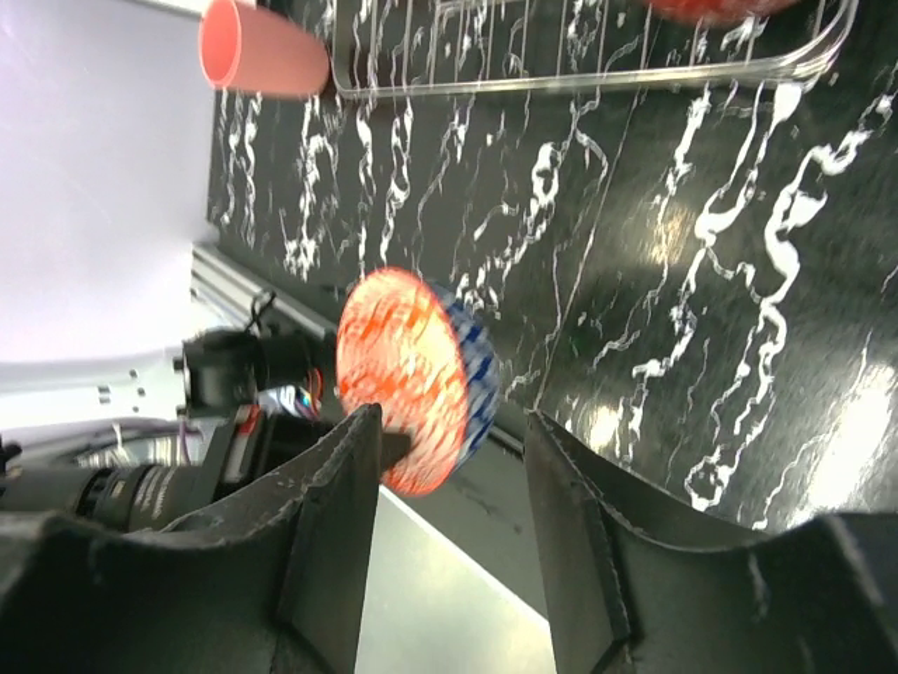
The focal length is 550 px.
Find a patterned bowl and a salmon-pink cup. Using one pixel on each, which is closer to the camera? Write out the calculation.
Patterned bowl: pixel (416, 354), depth: about 31.6 cm
Salmon-pink cup: pixel (254, 49), depth: about 48.9 cm
Compare the depths: 31.6 < 48.9
Answer: patterned bowl
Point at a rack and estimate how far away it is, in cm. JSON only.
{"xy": [397, 48], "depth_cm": 49.4}
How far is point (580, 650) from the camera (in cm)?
8.4
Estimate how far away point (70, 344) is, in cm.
75.3
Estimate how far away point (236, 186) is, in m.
0.71
